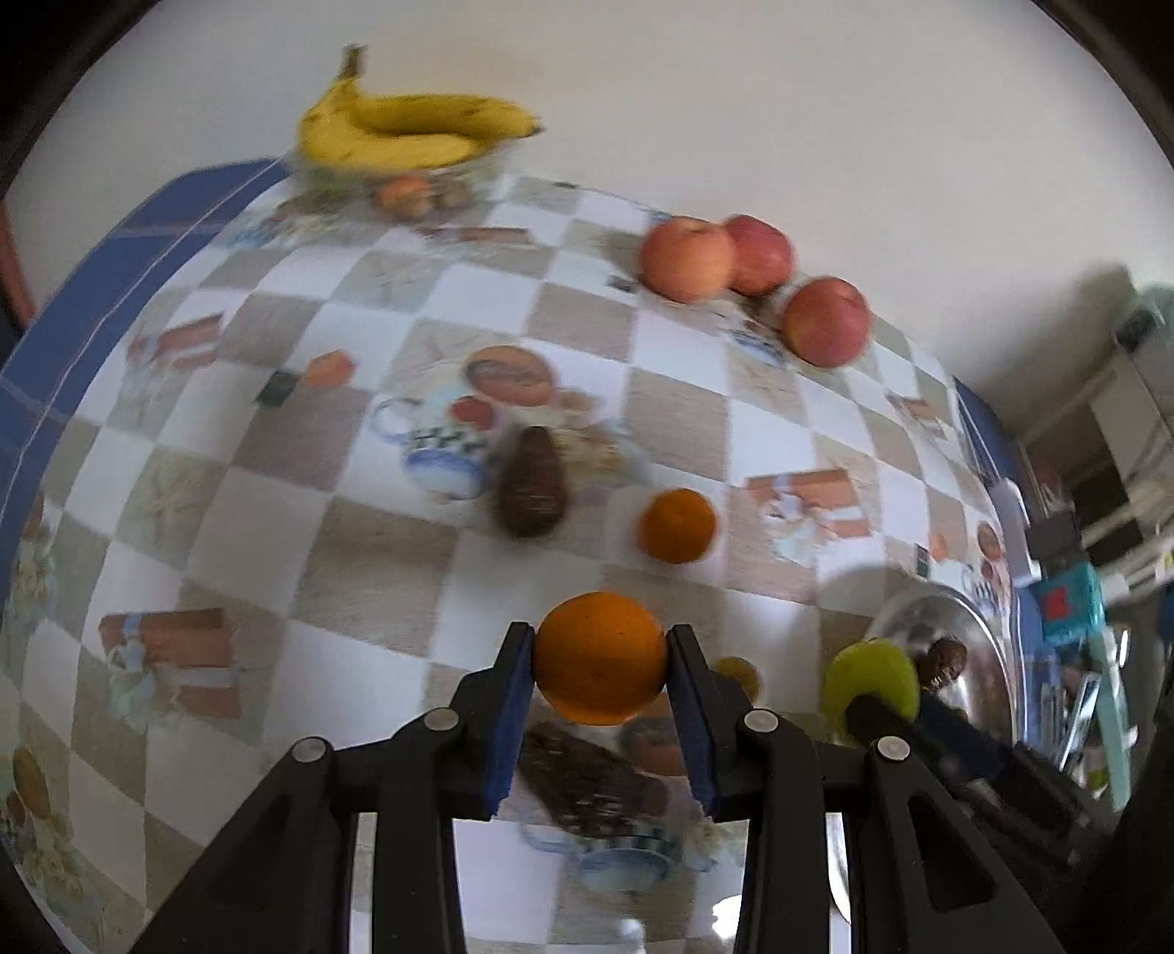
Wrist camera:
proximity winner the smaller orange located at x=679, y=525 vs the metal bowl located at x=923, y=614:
the smaller orange
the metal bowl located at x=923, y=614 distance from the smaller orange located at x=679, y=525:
8 in
